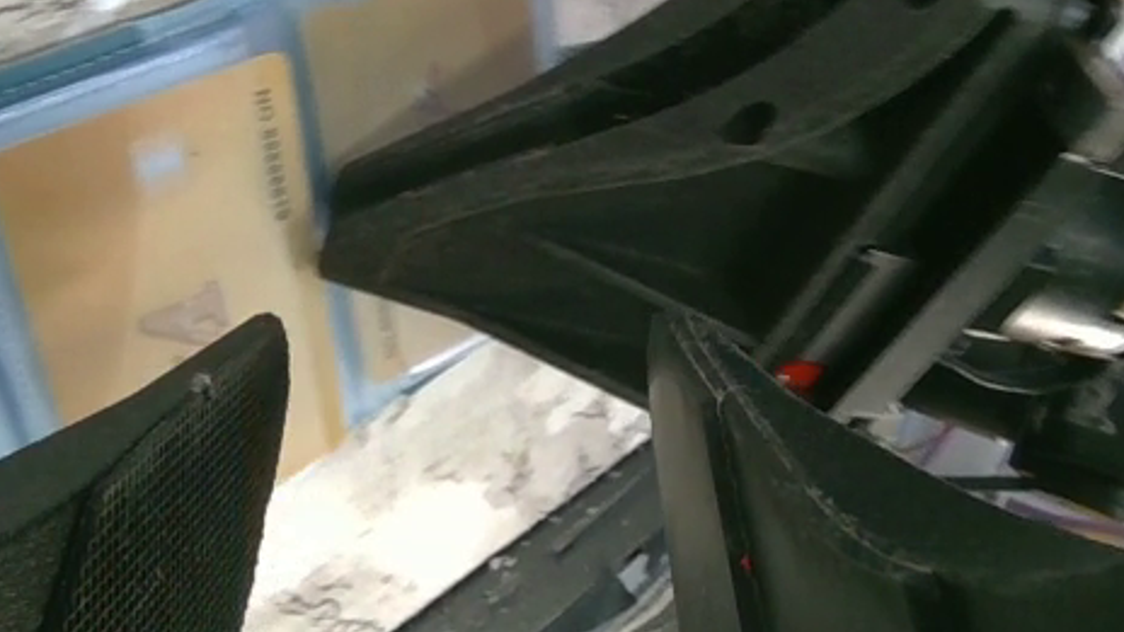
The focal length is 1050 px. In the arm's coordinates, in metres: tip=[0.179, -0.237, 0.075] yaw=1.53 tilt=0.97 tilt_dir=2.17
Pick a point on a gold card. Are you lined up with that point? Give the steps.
Gold card: at (156, 216)
Spot straight below the gripper: (224, 236)
Gap right in the picture ≈ -0.012 m
Gap up in the picture ≈ 0.008 m
Picture right, in the arm's axes = (cos(yaw), sin(yaw)) = (cos(1.53), sin(1.53)) = (0.041, 0.999)
Picture up, in the arm's axes = (-sin(yaw), cos(yaw)) = (-0.999, 0.041)
Move = gap right × picture right + gap up × picture up = -0.012 × (0.041, 0.999) + 0.008 × (-0.999, 0.041) = (-0.008, -0.012) m
New position = tip + move = (0.179, -0.237) + (-0.008, -0.012) = (0.171, -0.249) m
Distance to move = √((-0.008)² + (-0.012)²) = 0.014 m
Lined up (within 0.02 m)? 0.014 < 0.02, so yes
